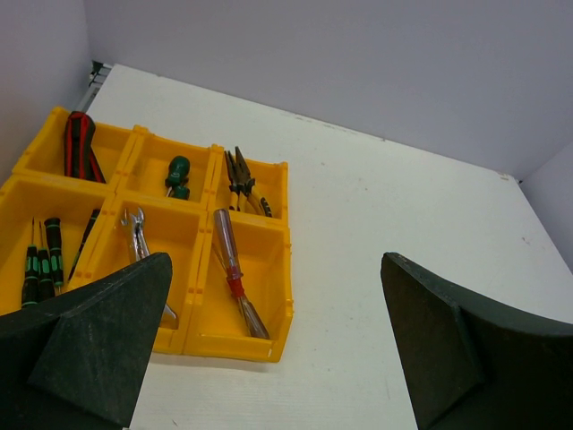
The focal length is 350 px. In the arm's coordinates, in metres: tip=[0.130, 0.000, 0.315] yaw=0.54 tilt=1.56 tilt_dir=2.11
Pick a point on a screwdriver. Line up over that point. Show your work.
Screwdriver: pixel (52, 224)
Going straight down, the gripper lands at: (188, 407)
Error right in the image ≈ -0.216 m
Error up in the image ≈ 0.204 m
Image right, in the arm's axes = (cos(yaw), sin(yaw)) = (cos(0.54), sin(0.54)) = (0.858, 0.514)
Image up, in the arm's axes = (-sin(yaw), cos(yaw)) = (-0.514, 0.858)
Move = error right × image right + error up × image up = -0.216 × (0.858, 0.514) + 0.204 × (-0.514, 0.858) = (-0.290, 0.064) m
New position = tip + move = (0.130, 0.000) + (-0.290, 0.064) = (-0.160, 0.064) m
Distance to move = √((-0.290)² + 0.064²) = 0.297 m
Lined up before moving (within 0.02 m)? 0.297 ≥ 0.02, so no
